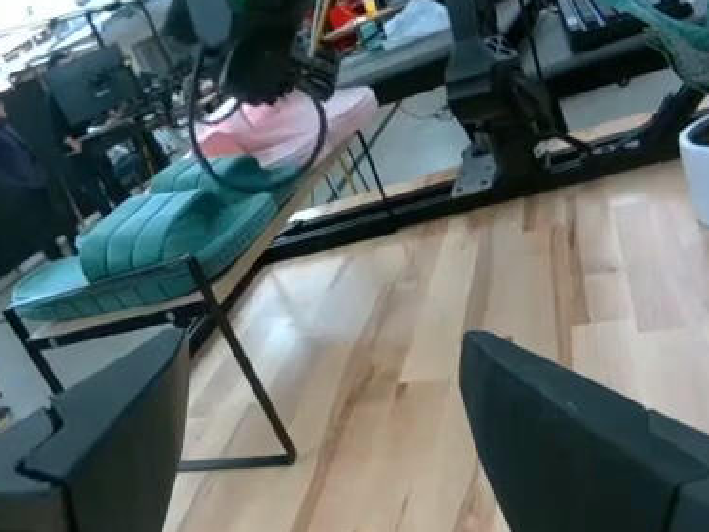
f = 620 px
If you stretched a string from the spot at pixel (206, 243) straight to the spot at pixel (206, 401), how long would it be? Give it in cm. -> 21.7 centimeters
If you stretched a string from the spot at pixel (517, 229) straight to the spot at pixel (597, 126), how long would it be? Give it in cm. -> 23.1 centimeters
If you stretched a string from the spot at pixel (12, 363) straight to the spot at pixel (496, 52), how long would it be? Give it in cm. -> 364.0 centimeters
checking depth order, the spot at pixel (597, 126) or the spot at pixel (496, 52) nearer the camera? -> the spot at pixel (496, 52)
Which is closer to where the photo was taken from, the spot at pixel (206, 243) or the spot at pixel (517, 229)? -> the spot at pixel (206, 243)
